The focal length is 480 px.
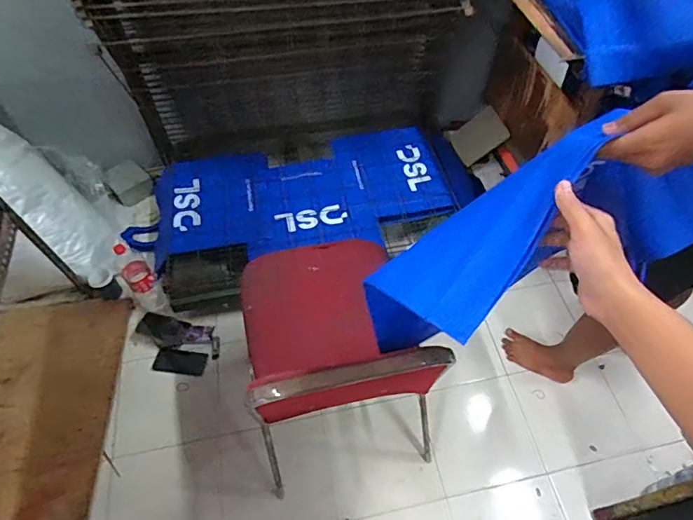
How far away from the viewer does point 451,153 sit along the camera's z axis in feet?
6.64

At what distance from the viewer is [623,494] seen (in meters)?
1.27

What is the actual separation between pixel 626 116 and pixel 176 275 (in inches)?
57.06

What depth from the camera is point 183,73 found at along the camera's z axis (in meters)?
1.73

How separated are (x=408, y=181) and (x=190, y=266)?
83.9cm

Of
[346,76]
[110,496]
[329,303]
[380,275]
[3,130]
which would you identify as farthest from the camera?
[346,76]

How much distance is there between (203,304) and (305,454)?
2.073ft

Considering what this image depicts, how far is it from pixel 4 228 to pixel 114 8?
0.69 metres

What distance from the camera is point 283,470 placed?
1.32 meters

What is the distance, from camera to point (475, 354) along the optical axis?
60.39 inches

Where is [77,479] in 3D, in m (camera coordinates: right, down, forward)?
(-0.768, 0.627, 1.427)

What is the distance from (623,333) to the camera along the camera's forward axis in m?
0.41

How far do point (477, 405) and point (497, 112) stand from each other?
1175 millimetres

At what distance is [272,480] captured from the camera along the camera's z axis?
1.32 metres

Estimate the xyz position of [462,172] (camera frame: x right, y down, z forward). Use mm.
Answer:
(492, -374, 2018)

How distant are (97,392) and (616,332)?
63.31 inches

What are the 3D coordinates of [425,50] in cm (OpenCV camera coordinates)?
(29.8, -78.6, 179.0)

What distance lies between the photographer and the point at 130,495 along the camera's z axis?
1.36m

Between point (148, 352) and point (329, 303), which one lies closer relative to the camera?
point (329, 303)

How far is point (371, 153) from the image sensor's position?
1.93 m

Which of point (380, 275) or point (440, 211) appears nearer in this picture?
point (380, 275)

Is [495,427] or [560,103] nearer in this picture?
[495,427]

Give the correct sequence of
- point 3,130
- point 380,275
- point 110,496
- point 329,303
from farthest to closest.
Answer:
point 3,130 > point 110,496 > point 329,303 > point 380,275
